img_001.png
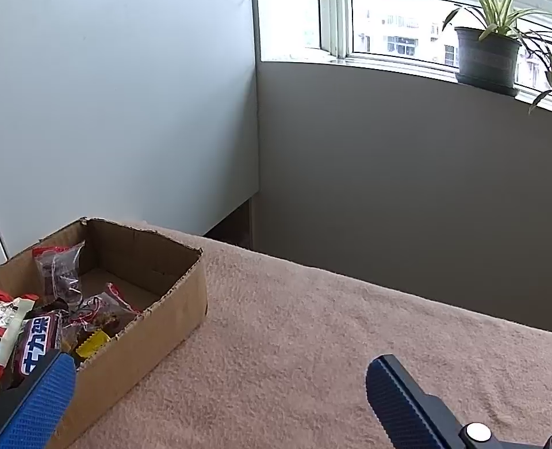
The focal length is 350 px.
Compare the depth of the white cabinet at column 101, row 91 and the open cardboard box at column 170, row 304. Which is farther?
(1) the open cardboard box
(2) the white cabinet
(2)

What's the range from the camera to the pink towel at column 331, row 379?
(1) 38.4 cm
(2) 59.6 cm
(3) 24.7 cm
(3)

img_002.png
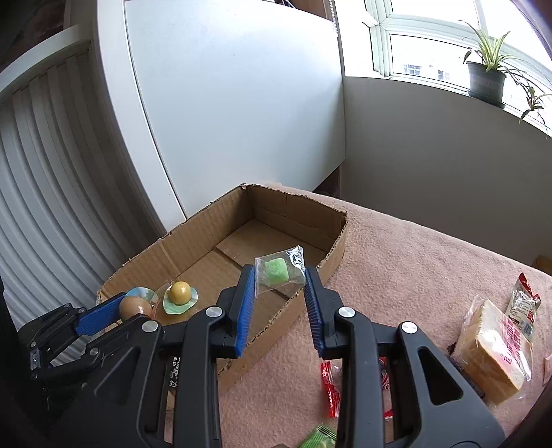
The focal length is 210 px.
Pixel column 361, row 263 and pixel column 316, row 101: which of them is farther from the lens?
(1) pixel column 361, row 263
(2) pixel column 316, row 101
(2)

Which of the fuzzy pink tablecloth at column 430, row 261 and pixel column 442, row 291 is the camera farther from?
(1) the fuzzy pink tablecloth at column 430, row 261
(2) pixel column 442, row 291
(1)

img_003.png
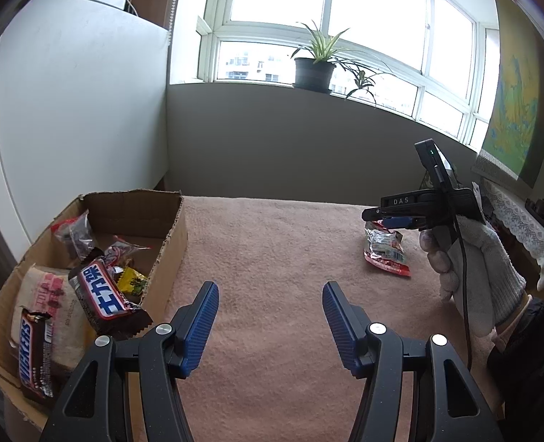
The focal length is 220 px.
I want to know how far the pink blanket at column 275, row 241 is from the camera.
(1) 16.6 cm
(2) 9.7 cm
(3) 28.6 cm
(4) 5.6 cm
(3)

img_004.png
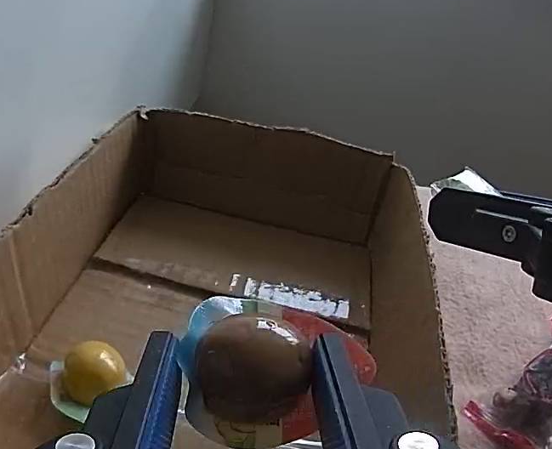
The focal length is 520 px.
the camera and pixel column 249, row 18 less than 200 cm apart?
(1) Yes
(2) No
(1)

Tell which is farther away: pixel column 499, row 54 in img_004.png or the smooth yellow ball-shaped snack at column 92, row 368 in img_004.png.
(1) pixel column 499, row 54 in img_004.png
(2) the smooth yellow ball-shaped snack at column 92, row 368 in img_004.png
(1)

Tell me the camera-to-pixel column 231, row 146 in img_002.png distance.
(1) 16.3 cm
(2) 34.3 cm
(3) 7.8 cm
(2)

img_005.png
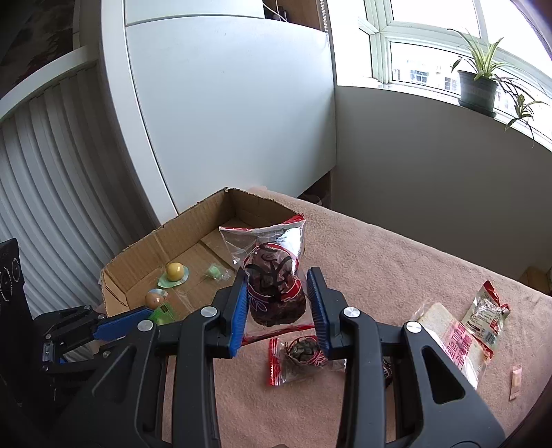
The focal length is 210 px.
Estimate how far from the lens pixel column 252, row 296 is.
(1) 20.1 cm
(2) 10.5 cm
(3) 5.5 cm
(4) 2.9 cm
(2)

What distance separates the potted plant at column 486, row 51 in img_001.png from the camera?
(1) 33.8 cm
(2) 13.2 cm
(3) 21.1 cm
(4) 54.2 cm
(4)

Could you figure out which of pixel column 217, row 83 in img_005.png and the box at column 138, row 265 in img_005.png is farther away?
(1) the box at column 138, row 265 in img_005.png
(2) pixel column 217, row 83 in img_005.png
(2)

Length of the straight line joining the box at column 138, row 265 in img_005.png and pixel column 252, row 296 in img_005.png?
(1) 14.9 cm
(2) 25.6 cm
(2)

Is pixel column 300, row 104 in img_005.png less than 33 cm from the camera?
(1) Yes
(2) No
(2)

